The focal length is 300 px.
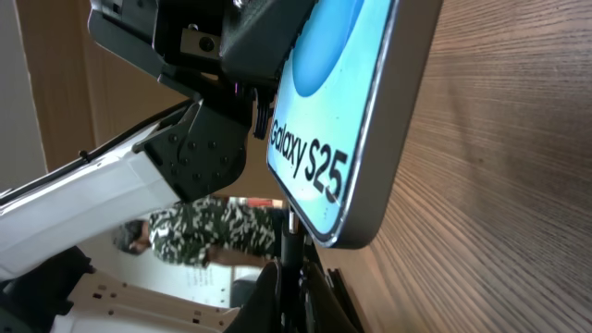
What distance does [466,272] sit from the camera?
0.229 metres

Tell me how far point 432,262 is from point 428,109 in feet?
0.476

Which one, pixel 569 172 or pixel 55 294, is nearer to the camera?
pixel 569 172

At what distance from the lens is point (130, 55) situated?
7.46 inches

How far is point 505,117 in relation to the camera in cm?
20.5

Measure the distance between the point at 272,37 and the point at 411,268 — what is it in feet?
0.942

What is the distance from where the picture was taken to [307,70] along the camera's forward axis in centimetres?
7.7

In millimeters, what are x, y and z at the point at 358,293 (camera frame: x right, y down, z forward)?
(94, 184, 429)

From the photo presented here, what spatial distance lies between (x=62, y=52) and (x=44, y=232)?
74.0 centimetres

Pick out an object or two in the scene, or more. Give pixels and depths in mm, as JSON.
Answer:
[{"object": "charger", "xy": [291, 242], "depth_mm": 90}]

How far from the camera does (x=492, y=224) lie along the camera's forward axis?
0.209 m

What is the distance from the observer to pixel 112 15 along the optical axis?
18.1 cm

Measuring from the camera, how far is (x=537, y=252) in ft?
0.576

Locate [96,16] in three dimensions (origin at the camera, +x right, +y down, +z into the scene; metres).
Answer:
(-0.120, -0.091, 0.181)

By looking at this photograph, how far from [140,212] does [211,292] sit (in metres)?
2.726

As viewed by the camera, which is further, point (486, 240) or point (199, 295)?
point (199, 295)

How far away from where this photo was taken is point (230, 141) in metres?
0.206
